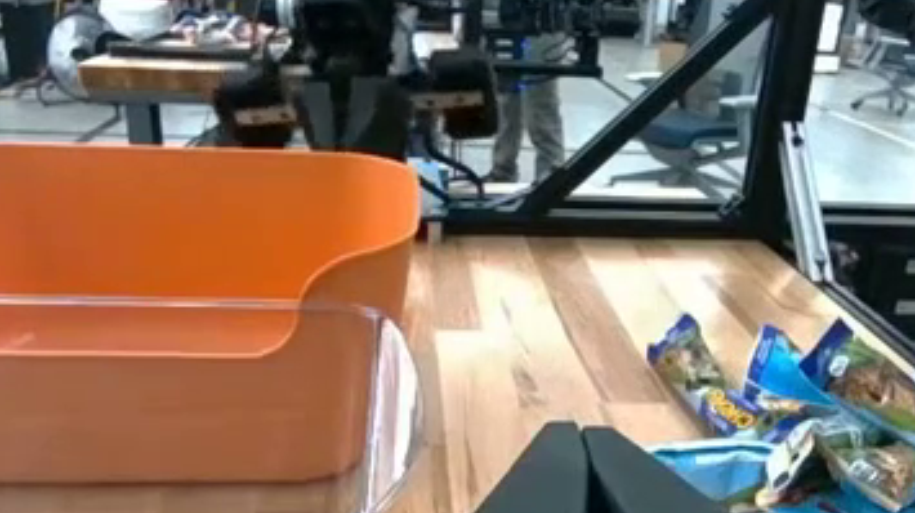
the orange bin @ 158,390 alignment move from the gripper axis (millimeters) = left: 161, down: 89
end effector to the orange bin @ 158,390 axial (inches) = 8.7
